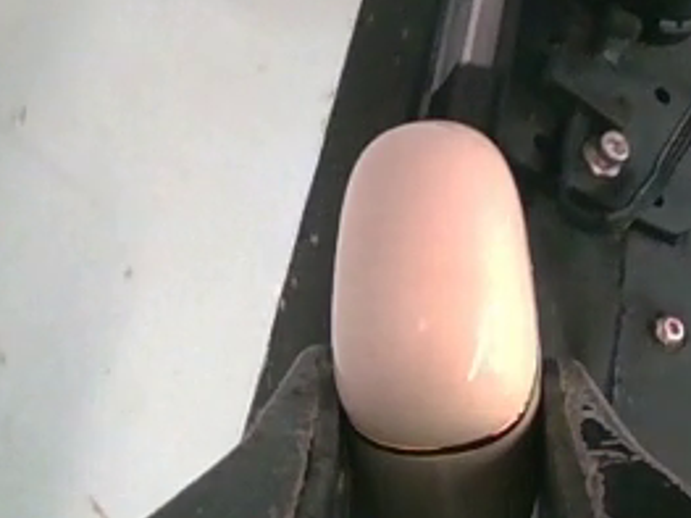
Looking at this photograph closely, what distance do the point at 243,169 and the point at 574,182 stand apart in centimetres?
9.4

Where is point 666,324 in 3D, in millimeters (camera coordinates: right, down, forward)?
(92, 19, 316)

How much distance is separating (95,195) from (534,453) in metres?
0.172

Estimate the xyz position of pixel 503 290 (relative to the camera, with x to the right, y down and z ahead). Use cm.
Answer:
(1.7, 0.3, 11.9)

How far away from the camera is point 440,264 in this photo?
12.0 cm

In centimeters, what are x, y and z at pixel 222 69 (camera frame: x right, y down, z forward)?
(-3.1, -5.0, 30.1)

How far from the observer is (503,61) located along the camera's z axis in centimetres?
33.2

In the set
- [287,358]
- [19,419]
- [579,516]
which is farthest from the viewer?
[287,358]

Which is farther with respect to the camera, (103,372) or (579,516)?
(103,372)

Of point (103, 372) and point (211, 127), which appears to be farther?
point (211, 127)

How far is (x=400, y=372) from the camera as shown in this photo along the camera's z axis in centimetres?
11.4

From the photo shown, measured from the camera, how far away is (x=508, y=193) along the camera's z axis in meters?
0.132

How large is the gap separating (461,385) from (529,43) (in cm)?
23.8

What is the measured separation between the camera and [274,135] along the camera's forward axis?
299 mm

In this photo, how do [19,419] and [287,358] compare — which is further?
[287,358]

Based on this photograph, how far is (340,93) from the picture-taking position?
0.317 metres

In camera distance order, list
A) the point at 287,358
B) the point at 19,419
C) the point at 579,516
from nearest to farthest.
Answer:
the point at 579,516 < the point at 19,419 < the point at 287,358

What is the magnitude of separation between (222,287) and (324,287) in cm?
2.8

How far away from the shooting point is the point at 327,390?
0.416 ft

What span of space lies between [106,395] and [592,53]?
0.178 metres

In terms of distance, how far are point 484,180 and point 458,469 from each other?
0.034 m

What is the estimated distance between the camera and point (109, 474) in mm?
245

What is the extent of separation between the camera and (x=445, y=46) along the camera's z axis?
342mm
